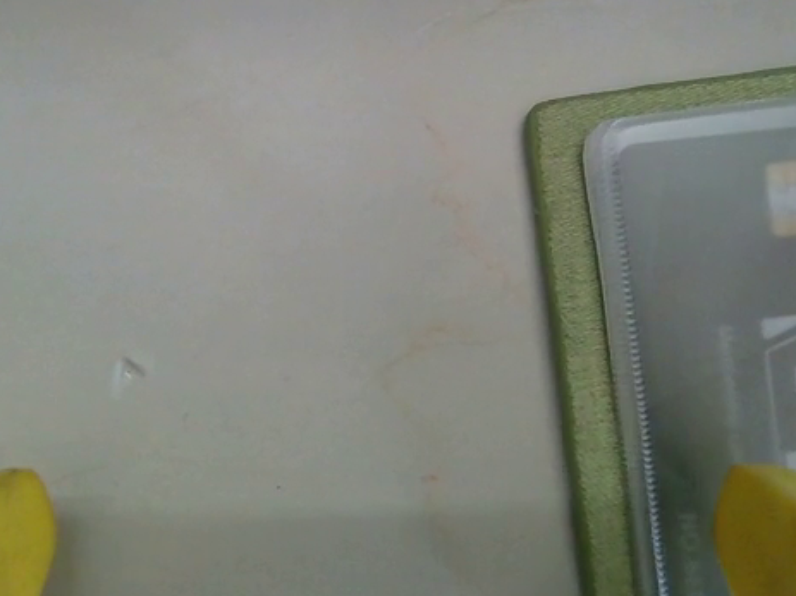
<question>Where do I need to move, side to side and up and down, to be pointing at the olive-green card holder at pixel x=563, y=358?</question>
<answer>right 0.029 metres, then up 0.010 metres</answer>
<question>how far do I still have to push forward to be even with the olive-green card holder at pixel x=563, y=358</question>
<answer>~0.021 metres</answer>
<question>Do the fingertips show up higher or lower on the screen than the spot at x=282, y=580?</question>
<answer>higher</answer>
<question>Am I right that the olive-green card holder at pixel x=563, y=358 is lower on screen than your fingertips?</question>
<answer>no</answer>
